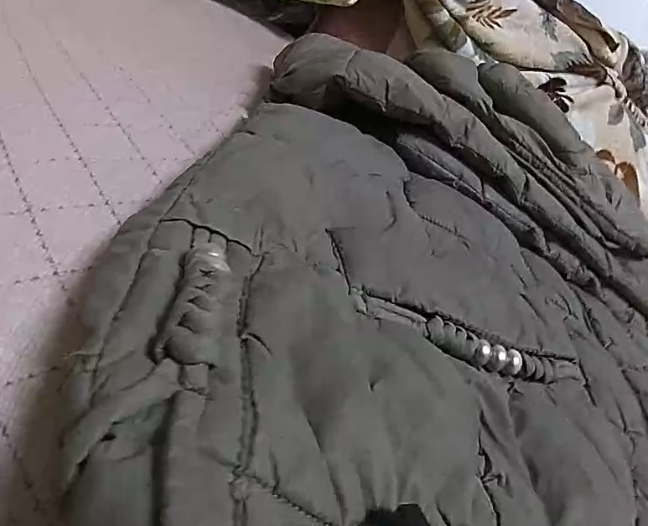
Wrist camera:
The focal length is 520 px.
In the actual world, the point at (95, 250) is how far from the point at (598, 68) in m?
0.797 metres.
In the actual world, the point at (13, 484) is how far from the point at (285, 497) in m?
0.067 metres.
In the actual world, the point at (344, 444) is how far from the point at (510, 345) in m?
0.119 metres.
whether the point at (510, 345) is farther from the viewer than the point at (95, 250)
Yes.
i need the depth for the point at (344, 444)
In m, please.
0.114 metres.
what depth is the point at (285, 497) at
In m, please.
0.094 metres.
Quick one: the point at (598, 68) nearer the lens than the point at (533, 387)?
No.
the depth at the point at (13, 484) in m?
0.098 metres.
